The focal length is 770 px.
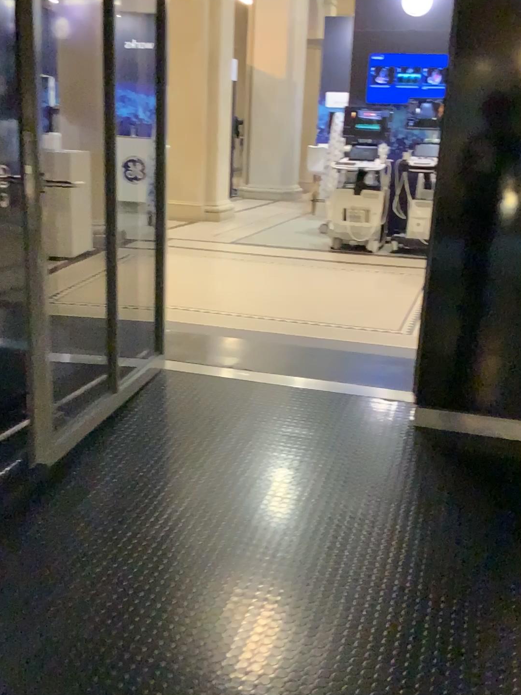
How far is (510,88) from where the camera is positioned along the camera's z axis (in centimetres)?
308

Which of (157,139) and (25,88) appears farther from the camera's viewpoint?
(157,139)

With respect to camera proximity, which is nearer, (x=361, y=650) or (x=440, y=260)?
(x=361, y=650)

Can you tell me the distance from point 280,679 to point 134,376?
2002 mm

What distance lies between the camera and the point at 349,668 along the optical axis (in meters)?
2.05

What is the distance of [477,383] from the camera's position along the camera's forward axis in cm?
342

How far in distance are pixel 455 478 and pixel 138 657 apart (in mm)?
1494

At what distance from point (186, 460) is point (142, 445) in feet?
0.74

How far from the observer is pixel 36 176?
257 cm

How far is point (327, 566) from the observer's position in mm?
2482

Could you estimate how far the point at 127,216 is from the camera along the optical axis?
3.74 metres

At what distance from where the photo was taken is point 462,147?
125 inches

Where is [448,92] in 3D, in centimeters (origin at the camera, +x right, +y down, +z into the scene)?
(78, -105, 318)

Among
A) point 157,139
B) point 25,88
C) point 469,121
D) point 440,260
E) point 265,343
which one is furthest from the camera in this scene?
point 265,343

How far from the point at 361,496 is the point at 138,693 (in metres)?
1.21

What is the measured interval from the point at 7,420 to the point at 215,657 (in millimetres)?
1301

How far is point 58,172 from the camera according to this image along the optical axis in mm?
2770

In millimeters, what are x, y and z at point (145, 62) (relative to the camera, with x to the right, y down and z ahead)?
(-550, -1364, 3686)

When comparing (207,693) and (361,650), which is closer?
(207,693)

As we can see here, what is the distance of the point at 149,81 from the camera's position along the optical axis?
3715 millimetres

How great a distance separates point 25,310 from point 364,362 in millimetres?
2201

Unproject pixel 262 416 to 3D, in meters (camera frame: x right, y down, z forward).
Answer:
(0.01, 0.32, 3.59)

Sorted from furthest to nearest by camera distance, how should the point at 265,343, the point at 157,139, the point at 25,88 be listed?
the point at 265,343, the point at 157,139, the point at 25,88
